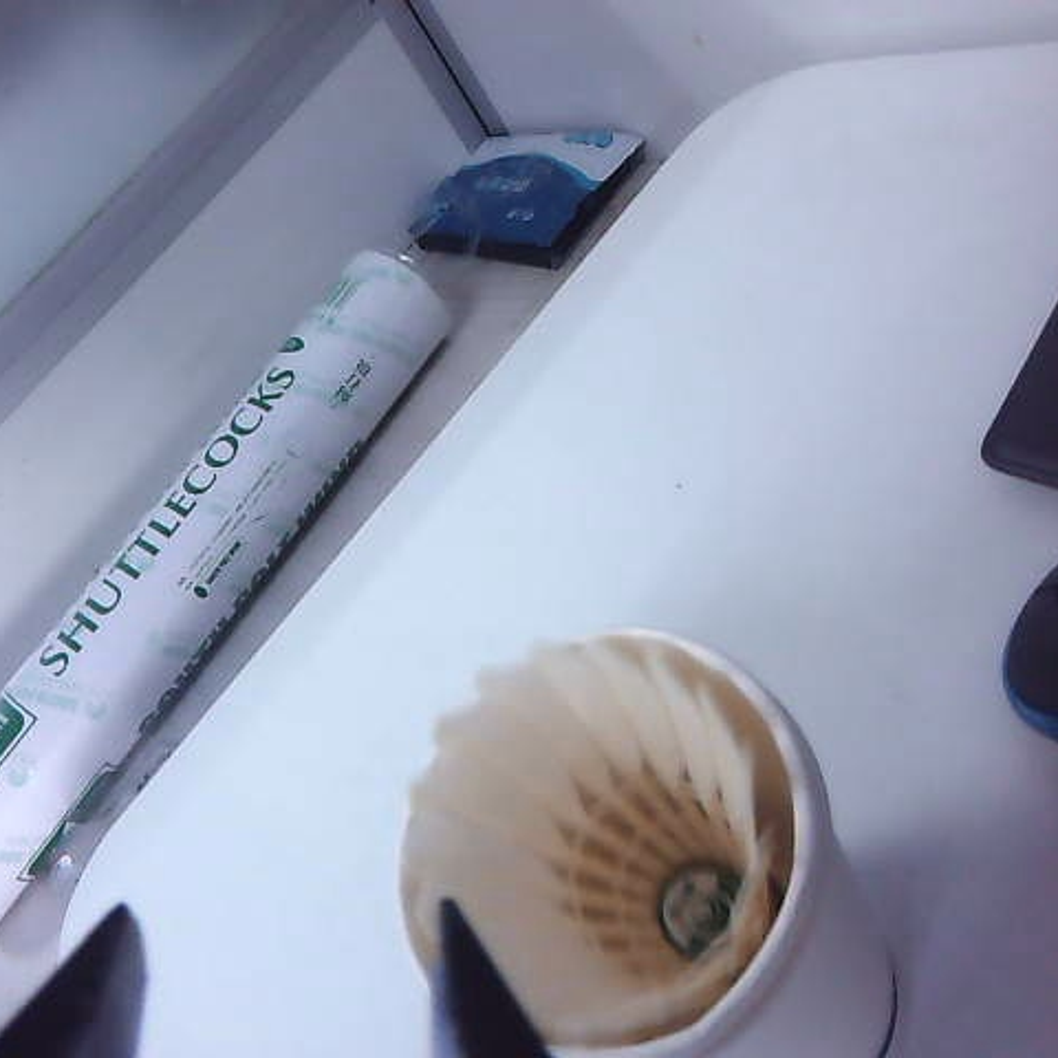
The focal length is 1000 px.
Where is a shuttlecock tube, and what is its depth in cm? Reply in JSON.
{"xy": [199, 574], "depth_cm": 49.7}
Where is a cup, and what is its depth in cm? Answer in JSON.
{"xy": [827, 918], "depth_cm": 15.1}
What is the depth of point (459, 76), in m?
0.62
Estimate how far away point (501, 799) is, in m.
0.19
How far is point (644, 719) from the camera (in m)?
0.18
